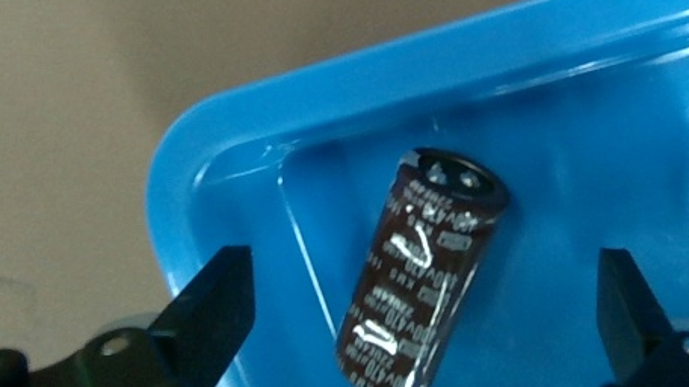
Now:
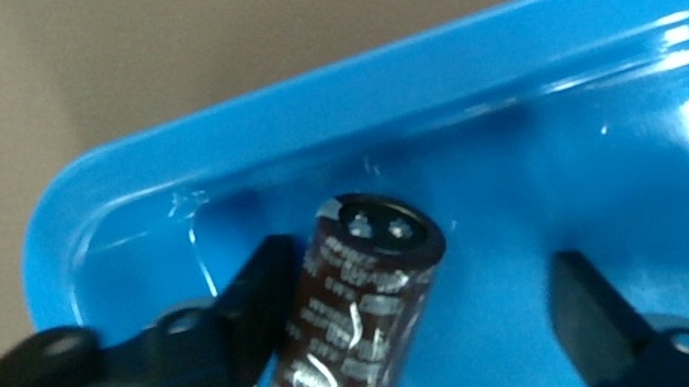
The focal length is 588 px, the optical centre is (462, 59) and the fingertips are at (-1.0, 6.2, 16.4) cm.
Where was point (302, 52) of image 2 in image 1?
[387, 21]
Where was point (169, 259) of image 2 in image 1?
[261, 197]
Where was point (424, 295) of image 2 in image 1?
[489, 237]
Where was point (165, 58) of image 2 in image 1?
[263, 21]
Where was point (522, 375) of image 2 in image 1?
[566, 315]
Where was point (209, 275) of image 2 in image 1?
[293, 214]
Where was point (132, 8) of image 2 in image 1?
out of view
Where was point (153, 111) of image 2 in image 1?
[248, 68]
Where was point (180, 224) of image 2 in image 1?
[270, 168]
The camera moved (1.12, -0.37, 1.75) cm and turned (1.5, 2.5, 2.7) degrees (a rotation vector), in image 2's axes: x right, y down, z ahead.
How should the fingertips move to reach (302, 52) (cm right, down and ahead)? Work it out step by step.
In image 1: (387, 21)
Lens distortion: small
Corrected for the turn = (387, 21) rotated by (-1.5, -2.5, -2.7) degrees = (360, 40)
Parallax in x = 360 - 302 = 58 px
Pixels from centre = 360 - 462 = -102 px
Depth = (focal length × move right - pixels from centre × move ahead) / parallax = (588 × 1.12 - (-102) × 1.75) / 58 = (658.56 - (-178.5)) / 58 = 837.06 / 58 = 14.4 cm
Right of the camera = (x - centre x) × depth / focal length = (302 - 462) × 14.4 / 588 = -3.9 cm
Down from the camera = (y - centre y) × depth / focal length = (52 - 59) × 14.4 / 588 = -0.2 cm
Offset = (right, down, depth) - fingertips = (-3.9, -0.2, 14.4) - (-1.0, 6.2, 16.4) = (-2.9, -6.4, -2.0) cm
Between the fingers? no
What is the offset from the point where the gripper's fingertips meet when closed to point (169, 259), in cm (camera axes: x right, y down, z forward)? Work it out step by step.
In image 1: (261, 197)
Lens distortion: small
Corrected for the turn = (261, 197) rotated by (-1.5, -2.5, -2.7) degrees = (238, 226)
Parallax in x = 238 - 169 = 69 px
Pixels from centre = 238 - 462 = -224 px
Depth = (focal length × move right - pixels from centre × move ahead) / parallax = (588 × 1.12 - (-224) × 1.75) / 69 = (658.56 - (-392)) / 69 = 1050.56 / 69 = 15.2 cm
Right of the camera = (x - centre x) × depth / focal length = (169 - 462) × 15.2 / 588 = -7.6 cm
Down from the camera = (y - centre y) × depth / focal length = (259 - 59) × 15.2 / 588 = 5.2 cm
Offset = (right, down, depth) - fingertips = (-7.6, 5.2, 15.2) - (-1.0, 6.2, 16.4) = (-6.6, -1.0, -1.2) cm
Between the fingers? no
